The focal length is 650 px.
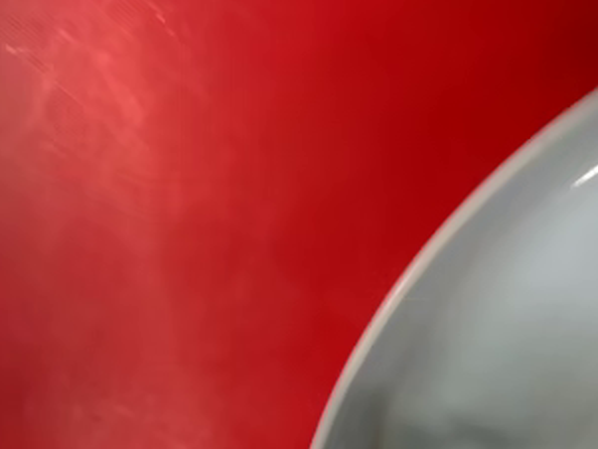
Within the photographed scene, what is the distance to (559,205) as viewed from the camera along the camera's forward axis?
88 millimetres

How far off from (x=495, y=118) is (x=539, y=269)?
2.3 centimetres

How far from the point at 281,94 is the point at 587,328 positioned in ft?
0.189

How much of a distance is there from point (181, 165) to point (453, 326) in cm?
4.8

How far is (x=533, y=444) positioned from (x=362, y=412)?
1.09 inches

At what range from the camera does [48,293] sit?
11.0 cm

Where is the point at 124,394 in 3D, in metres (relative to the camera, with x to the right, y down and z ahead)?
(-0.029, 0.029, 0.113)

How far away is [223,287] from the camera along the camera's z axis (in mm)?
106

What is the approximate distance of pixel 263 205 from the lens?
0.103 metres

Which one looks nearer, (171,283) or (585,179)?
(585,179)

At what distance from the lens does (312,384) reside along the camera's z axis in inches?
4.25

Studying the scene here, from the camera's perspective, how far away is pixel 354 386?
103mm

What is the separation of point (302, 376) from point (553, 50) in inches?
2.54

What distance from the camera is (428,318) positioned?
0.096 m

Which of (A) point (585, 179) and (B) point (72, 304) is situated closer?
(A) point (585, 179)

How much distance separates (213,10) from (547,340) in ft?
0.225

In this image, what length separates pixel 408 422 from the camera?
0.098 m

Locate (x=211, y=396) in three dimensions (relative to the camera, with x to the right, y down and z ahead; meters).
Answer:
(-0.014, 0.029, 0.111)

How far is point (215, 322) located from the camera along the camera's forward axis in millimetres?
108

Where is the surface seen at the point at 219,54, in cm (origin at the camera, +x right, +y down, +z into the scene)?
(-1.1, -2.4, 9.9)
